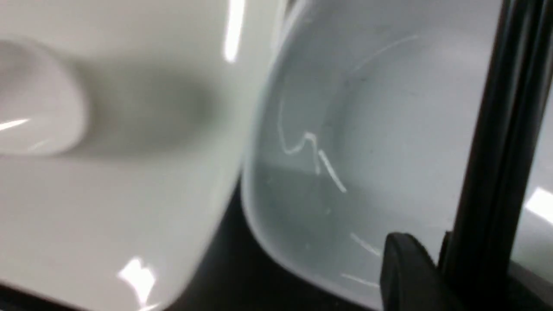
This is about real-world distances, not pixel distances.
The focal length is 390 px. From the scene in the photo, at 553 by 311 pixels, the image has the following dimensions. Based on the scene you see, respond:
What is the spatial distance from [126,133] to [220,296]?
0.086 meters

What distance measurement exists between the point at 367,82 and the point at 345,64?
0.034ft

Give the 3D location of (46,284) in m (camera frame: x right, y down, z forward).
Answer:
(-0.112, 0.057, 0.185)

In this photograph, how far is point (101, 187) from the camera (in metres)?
0.165

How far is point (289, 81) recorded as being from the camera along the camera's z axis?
0.480 ft

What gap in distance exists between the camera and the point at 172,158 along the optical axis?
0.158m

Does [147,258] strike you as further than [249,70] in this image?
Yes

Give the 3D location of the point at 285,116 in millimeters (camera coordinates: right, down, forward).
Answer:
(0, -18, 152)

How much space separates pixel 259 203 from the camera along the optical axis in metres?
0.159

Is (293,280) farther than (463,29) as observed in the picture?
Yes

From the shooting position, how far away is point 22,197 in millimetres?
171

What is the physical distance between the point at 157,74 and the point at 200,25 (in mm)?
26

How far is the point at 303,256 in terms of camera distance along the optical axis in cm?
17.2

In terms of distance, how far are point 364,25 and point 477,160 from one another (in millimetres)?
71

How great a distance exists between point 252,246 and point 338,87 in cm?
7.9

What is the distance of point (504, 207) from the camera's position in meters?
0.085

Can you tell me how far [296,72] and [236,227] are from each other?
0.235 feet

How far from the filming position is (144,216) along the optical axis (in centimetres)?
16.7

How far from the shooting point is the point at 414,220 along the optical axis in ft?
0.535

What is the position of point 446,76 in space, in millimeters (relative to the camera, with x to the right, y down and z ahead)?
(59, -31, 144)
